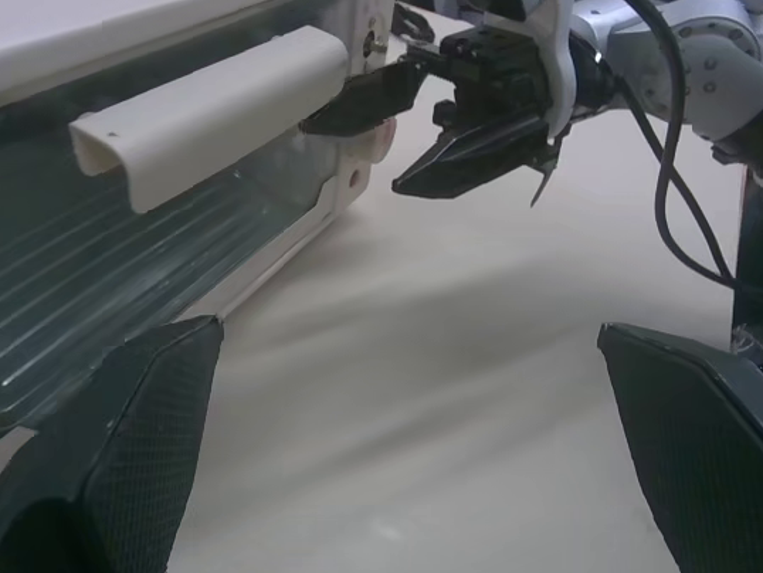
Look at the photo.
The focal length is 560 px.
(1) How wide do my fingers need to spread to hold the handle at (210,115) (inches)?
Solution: ~1.3 in
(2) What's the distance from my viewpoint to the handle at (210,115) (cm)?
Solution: ~18.3 cm
